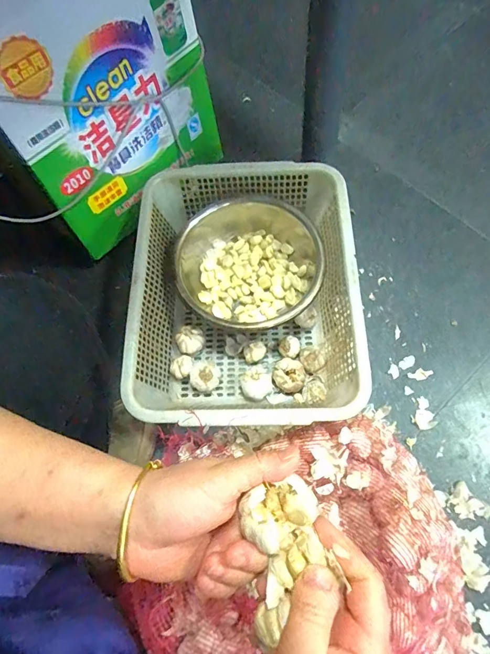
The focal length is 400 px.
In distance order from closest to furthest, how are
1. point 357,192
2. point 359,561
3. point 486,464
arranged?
point 359,561 → point 486,464 → point 357,192

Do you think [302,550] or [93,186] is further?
[93,186]

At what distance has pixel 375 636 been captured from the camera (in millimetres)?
211

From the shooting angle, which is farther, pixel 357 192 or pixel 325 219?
pixel 357 192

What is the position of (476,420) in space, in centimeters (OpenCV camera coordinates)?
(39.7, 16.0, 67.7)

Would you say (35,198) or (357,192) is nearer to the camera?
(35,198)

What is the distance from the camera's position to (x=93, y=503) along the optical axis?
0.244m

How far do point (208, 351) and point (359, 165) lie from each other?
1.734 ft

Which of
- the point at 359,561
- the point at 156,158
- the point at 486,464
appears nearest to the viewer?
the point at 359,561

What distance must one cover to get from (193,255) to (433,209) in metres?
0.517

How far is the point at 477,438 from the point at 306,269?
1.376ft

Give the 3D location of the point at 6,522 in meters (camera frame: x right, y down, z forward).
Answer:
(-0.150, 0.123, 0.248)

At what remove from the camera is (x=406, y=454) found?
0.605 metres

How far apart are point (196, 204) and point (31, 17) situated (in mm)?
380

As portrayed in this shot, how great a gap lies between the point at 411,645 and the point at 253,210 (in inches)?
28.96

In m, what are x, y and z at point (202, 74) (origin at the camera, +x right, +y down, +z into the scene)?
(-0.080, -0.470, 0.736)

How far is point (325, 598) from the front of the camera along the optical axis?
0.218 metres

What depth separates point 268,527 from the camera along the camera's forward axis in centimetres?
23.5

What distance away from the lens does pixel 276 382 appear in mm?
696

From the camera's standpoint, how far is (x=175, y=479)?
9.63 inches

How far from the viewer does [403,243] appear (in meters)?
0.819

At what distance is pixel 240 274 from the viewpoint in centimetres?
79.4

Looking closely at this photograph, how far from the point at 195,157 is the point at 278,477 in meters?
0.753
